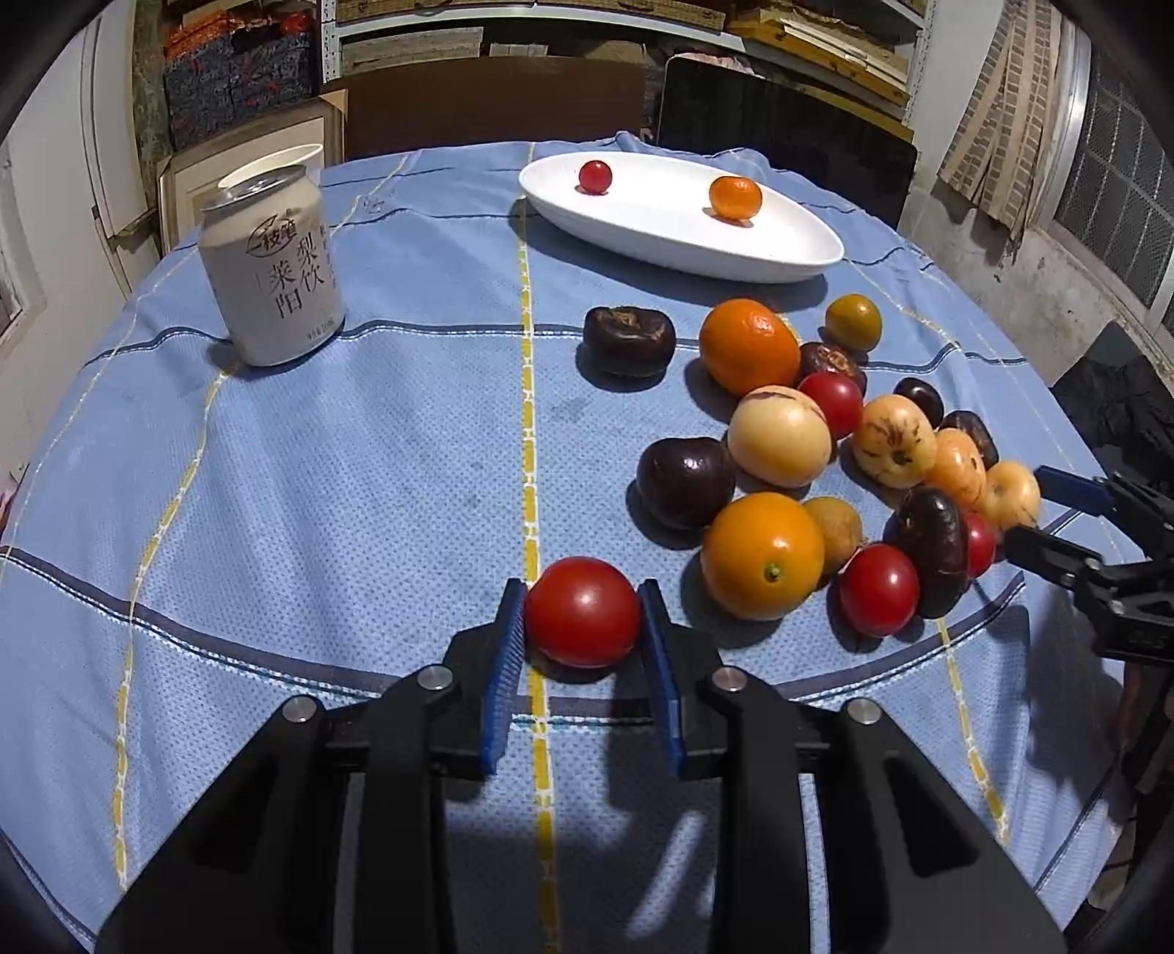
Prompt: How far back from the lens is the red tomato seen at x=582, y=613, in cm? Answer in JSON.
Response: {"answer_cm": 10.4}

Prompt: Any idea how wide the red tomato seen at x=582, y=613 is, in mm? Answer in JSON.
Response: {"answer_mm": 29}

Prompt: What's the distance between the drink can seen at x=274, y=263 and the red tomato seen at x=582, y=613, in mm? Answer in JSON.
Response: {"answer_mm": 184}

